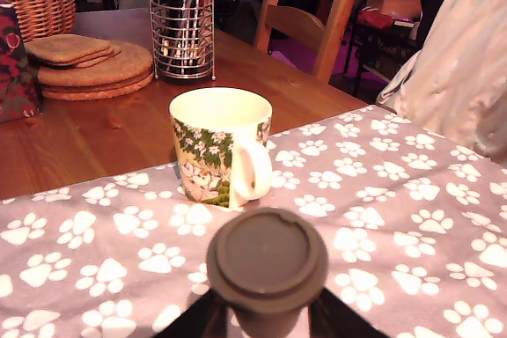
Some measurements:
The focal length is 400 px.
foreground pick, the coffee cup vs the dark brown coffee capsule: The dark brown coffee capsule.
